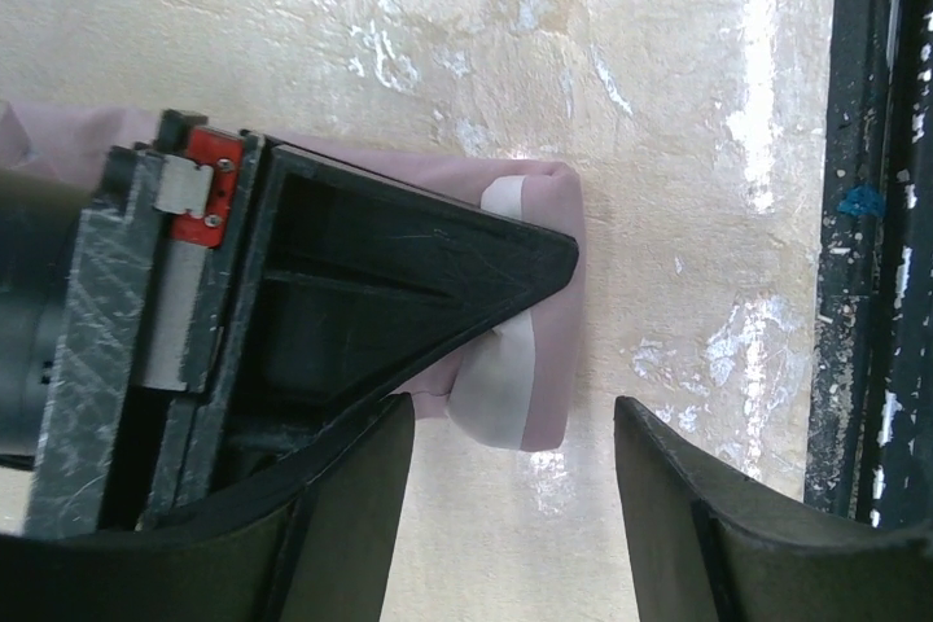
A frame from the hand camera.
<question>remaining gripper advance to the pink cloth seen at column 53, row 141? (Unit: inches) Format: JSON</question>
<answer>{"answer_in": 3.1}</answer>
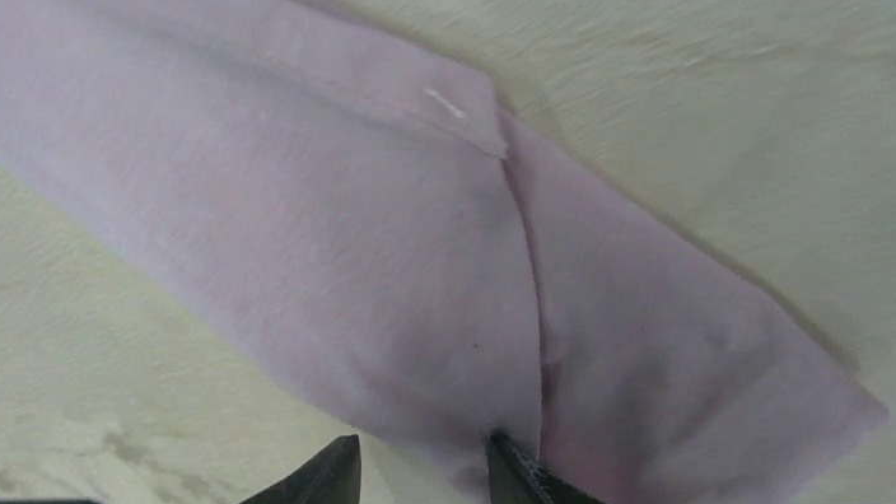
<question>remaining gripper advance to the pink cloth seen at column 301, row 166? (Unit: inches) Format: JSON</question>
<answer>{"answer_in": 1.4}</answer>
